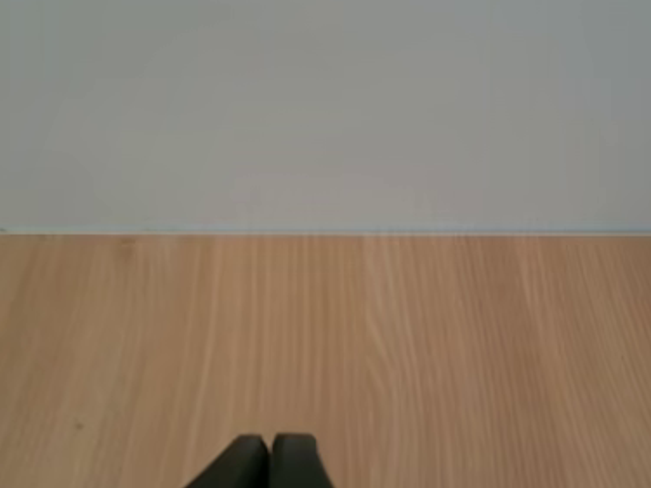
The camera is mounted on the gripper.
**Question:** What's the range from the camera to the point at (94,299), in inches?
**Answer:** 14.6 inches

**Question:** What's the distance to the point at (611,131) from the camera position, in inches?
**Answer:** 12.6 inches

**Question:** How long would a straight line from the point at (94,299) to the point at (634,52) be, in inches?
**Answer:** 11.6 inches

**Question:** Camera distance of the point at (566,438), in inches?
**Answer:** 12.0 inches

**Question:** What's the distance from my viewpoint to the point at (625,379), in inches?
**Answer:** 12.9 inches

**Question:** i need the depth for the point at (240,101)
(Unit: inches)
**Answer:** 12.2 inches

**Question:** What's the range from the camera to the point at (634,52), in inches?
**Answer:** 11.4 inches

